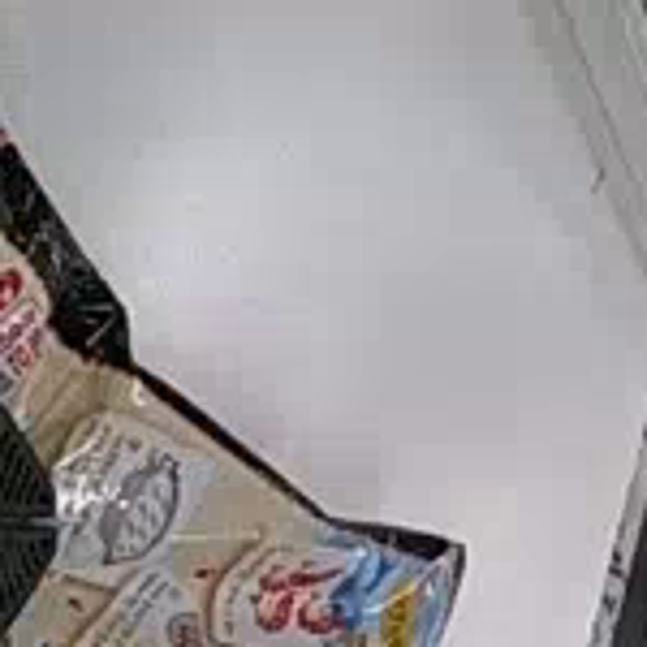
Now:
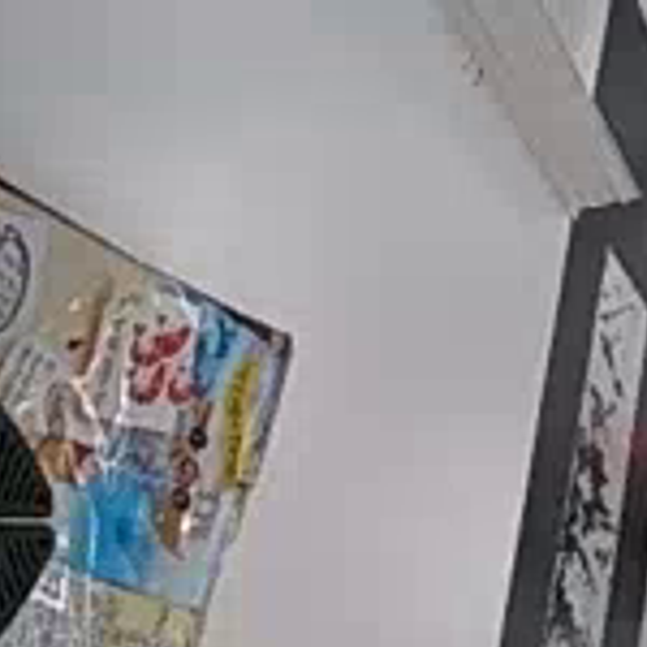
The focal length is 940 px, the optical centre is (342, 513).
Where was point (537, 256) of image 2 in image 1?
[631, 369]
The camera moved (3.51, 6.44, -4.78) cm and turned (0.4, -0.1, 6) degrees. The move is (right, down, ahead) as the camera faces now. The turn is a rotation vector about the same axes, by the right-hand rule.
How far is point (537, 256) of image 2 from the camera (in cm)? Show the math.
Same point in image 1: (631, 369)
Lens distortion: small
Corrected for the turn = (631, 369) rotated by (-0.4, 0.1, -6) degrees = (616, 346)
Shift in y = 346 - 256 = 90 px
Pixels from centre = 346 - 513 = -167 px
Depth = (focal length * move down - pixels from centre * move ahead) / shift = (940 * 6.44 - (-167) * (-4.78)) / 90 = (6053.6 - 798.26) / 90 = 5255.34 / 90 = 58.4 cm
